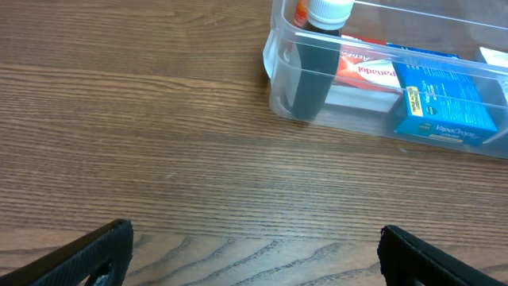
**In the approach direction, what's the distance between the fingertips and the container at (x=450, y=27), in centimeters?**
About 22.5 cm along the axis.

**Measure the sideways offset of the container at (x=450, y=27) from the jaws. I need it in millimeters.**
About 206 mm right.

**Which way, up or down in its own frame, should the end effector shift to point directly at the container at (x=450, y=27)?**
The gripper should go up.

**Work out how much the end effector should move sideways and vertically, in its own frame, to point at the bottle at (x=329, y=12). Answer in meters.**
It's 0.049 m right and 0.076 m up.

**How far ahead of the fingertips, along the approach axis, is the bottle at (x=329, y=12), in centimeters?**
Something like 11.8 cm.

